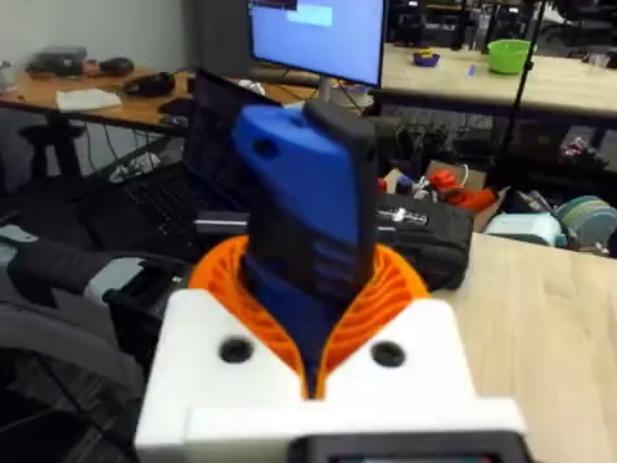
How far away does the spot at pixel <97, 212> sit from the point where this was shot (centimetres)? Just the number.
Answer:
87.5
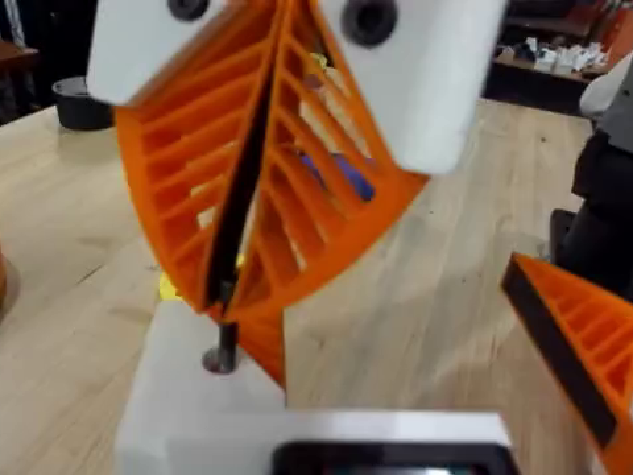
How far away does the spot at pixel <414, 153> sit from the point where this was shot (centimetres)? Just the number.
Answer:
11.3
